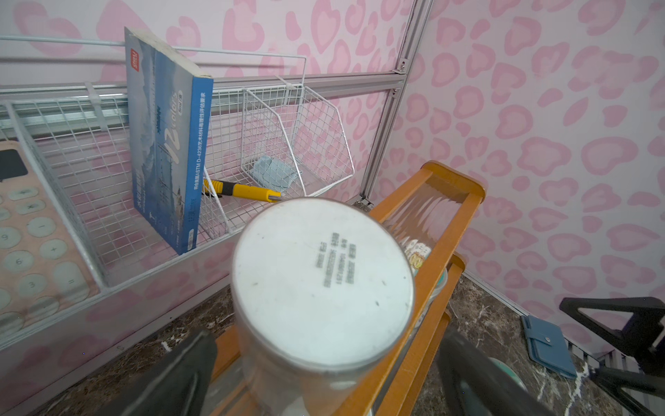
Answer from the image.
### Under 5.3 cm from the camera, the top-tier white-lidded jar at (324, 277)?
no

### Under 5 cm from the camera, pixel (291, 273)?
no

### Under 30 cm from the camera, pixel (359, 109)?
no

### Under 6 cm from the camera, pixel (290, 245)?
no

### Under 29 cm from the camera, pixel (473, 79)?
no

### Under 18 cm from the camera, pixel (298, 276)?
yes

